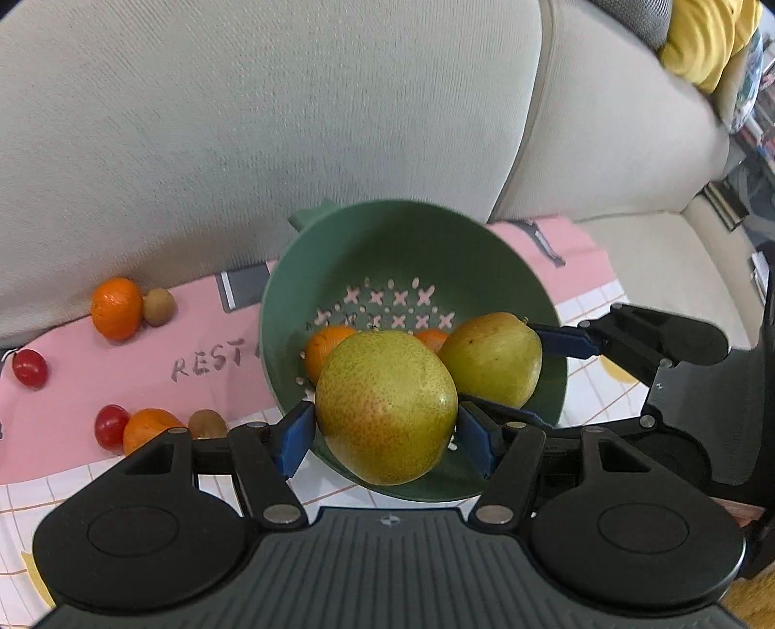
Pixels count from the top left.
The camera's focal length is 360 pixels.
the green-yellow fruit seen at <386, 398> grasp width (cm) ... 5
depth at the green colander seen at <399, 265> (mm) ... 271
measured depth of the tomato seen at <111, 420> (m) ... 0.16
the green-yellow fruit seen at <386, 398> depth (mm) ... 119
